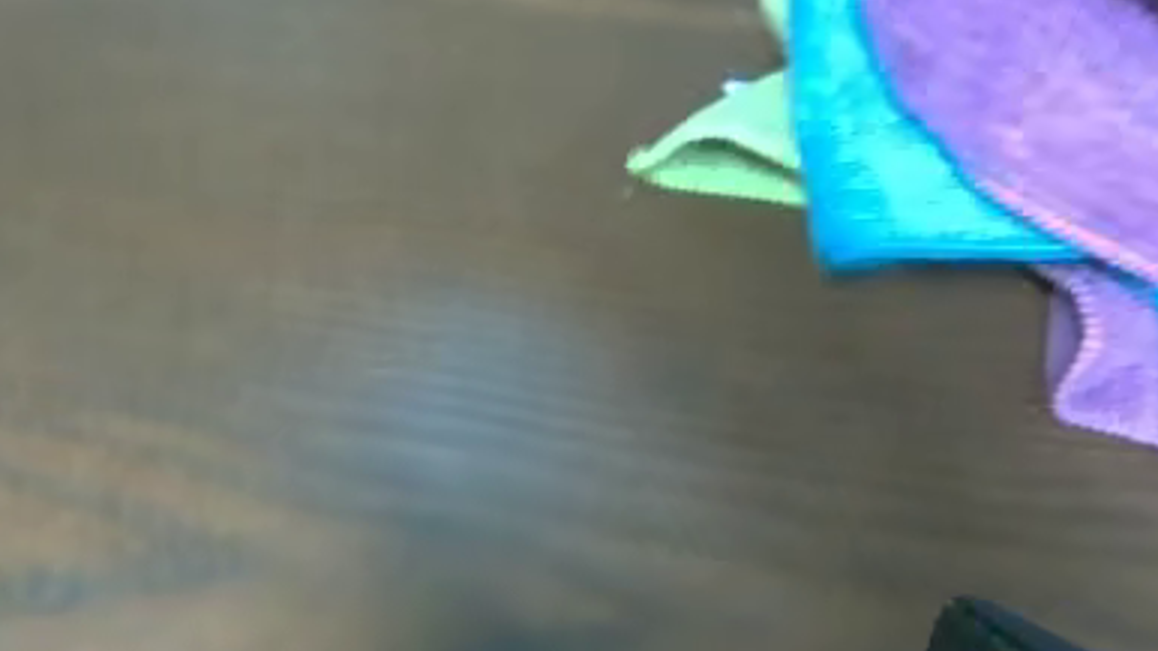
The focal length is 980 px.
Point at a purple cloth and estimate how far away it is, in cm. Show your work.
Position in the image: (1138, 388)
Edge pixels: (1104, 434), (1145, 292)
Apparent size = sqrt((1145 - 1104)**2 + (434 - 292)**2) = 148 px
Real size ~ 3.4 cm
Depth = focal length * real size / apparent size = 980 * 3.4 / 148 = 22.5 cm
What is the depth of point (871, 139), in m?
0.231
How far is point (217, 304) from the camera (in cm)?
23.4
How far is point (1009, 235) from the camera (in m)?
0.222
